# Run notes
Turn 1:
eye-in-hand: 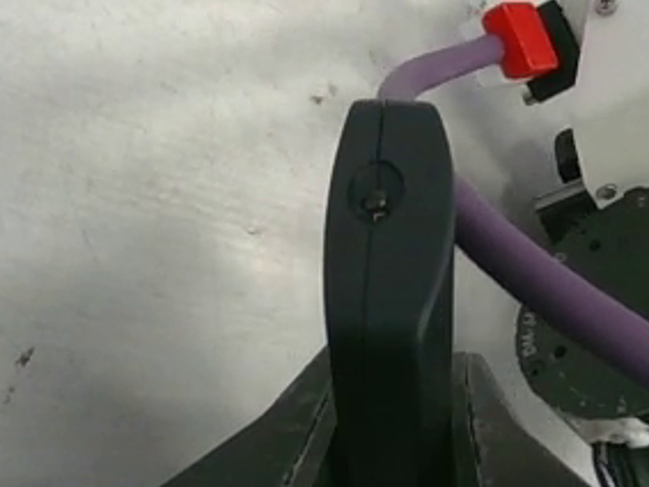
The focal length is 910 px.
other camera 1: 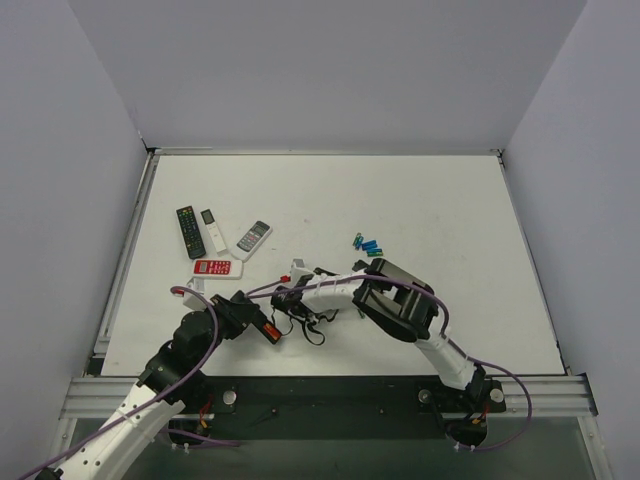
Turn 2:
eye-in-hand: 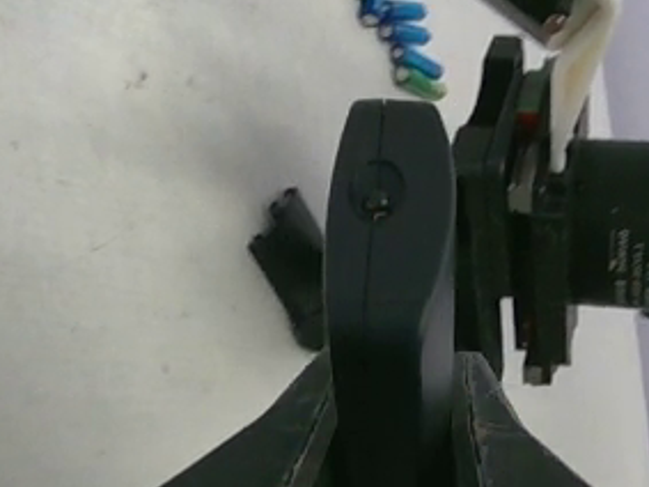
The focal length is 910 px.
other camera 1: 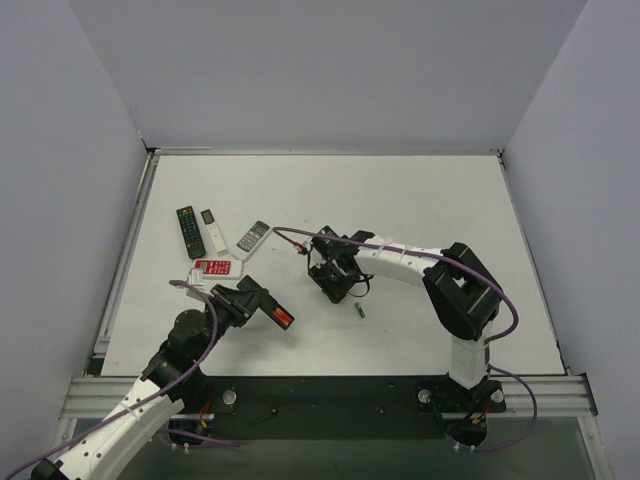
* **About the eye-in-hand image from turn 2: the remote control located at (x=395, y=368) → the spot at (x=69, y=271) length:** 0.188 metres
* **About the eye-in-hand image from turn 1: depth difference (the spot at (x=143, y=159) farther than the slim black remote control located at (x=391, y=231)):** 0.105 metres
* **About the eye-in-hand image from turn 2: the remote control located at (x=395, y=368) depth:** 0.090 metres
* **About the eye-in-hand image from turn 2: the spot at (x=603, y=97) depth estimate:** 0.860 metres
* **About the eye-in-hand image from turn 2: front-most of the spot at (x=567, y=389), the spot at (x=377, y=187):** The spot at (x=377, y=187)
